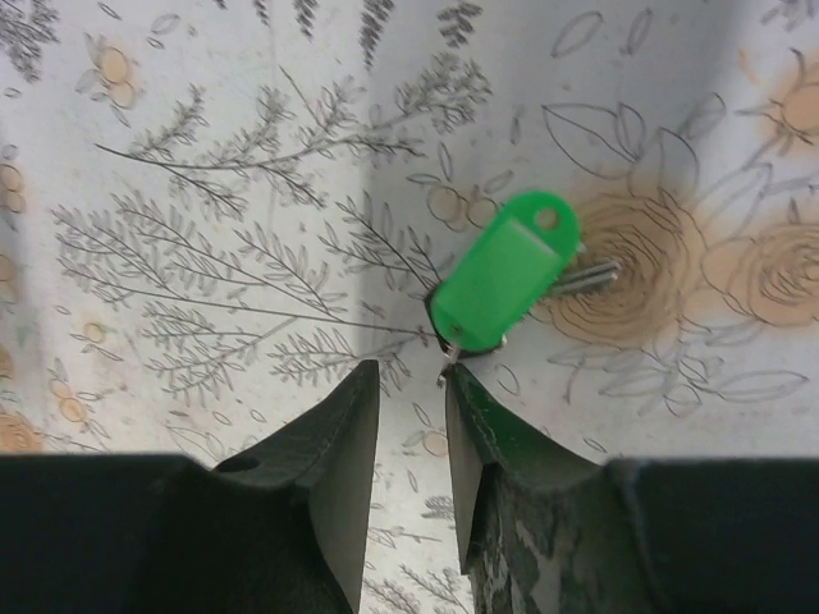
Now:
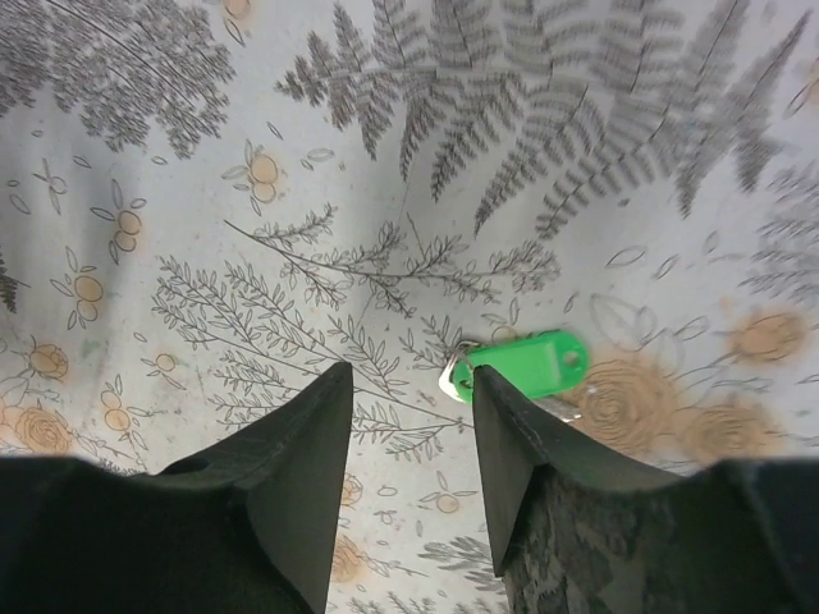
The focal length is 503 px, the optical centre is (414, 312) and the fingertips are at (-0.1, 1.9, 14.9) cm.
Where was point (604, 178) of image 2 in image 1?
out of view
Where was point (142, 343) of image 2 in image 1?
[67, 316]
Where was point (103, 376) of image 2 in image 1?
[44, 364]
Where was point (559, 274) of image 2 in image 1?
[490, 90]
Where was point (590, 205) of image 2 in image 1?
out of view
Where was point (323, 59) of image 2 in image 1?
out of view
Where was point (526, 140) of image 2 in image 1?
out of view
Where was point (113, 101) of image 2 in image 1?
out of view
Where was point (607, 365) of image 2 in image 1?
[591, 206]
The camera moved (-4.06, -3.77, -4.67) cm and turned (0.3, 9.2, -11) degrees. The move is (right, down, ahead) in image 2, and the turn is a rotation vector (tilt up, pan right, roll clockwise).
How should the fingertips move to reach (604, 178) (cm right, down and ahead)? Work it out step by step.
Same point in image 1: out of view, so can't triangulate
Estimated depth ≈ 15.9 cm
Right of the camera = (x - centre x) · depth / focal length = (604 - 414) · 15.9 / 503 = 6.0 cm
Down from the camera = (y - centre y) · depth / focal length = (178 - 312) · 15.9 / 503 = -4.2 cm
From the fingertips = (right, down, depth) - fingertips = (6.0, -4.2, 15.9) - (-0.1, 1.9, 14.9) = (6.1, -6.1, 1.0) cm
Between the fingers? no
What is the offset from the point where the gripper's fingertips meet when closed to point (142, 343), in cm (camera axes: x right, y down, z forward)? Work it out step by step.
Same point in image 1: (67, 316)
Lens distortion: small
Corrected for the turn = (67, 316) rotated by (-0.3, -9.2, 11) degrees = (-61, 235)
Disparity in x = -61 - 142 = -203 px
Pixels from centre = -61 - 414 = -475 px
Depth = (focal length · move right - pixels from centre · move ahead) / disparity = (503 · (-4.06) - (-475) · (-4.67)) / (-203) = (-2042.18 - 2218.25) / (-203) = -4260.43 / (-203) = 21.0 cm
Right of the camera = (x - centre x) · depth / focal length = (142 - 414) · 21.0 / 503 = -11.4 cm
Down from the camera = (y - centre y) · depth / focal length = (343 - 312) · 21.0 / 503 = 1.3 cm
From the fingertips = (right, down, depth) - fingertips = (-11.4, 1.3, 21.0) - (-0.1, 1.9, 14.9) = (-11.3, -0.6, 6.1) cm
Between the fingers? no
